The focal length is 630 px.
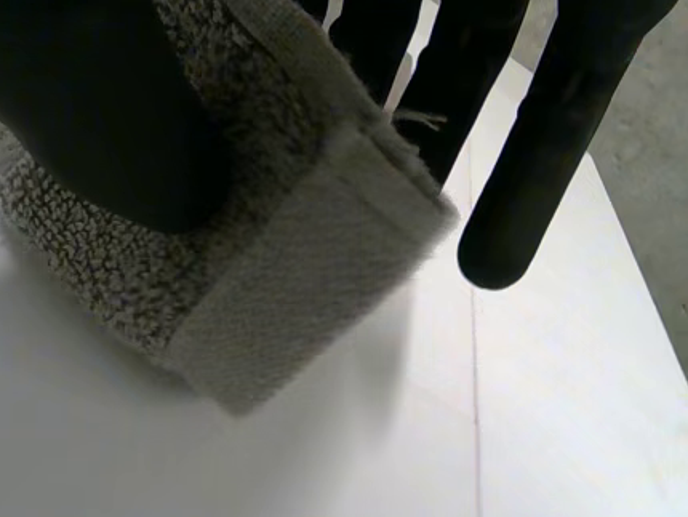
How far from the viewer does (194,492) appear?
0.401ft

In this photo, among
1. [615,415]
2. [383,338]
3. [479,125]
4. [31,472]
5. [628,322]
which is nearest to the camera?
[31,472]

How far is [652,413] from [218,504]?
0.201 metres

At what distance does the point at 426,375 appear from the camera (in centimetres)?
19.2

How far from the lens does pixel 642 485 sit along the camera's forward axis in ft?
0.717

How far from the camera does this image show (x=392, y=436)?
0.165m

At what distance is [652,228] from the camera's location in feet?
2.426

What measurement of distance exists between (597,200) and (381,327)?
0.950 ft

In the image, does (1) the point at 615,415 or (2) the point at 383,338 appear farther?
(1) the point at 615,415

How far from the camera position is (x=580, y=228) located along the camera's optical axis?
1.215 ft

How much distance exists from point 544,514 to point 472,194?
0.176 meters

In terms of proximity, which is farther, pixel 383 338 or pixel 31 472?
pixel 383 338

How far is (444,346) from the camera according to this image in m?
0.208

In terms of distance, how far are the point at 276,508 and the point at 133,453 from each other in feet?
0.105

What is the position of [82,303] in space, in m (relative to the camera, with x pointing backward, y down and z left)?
(-0.135, 0.010, 0.058)

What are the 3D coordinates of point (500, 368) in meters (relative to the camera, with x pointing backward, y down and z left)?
(-0.218, 0.038, -0.053)

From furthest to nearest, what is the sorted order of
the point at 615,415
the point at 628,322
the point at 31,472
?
the point at 628,322
the point at 615,415
the point at 31,472

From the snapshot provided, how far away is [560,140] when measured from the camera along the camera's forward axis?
13.0cm

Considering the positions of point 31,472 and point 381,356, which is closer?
point 31,472

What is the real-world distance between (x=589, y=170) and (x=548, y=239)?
6.75 inches

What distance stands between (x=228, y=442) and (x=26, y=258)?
0.202 feet

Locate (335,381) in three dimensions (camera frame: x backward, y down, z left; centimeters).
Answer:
(-16.7, 3.3, 0.3)

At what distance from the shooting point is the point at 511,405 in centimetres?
20.6
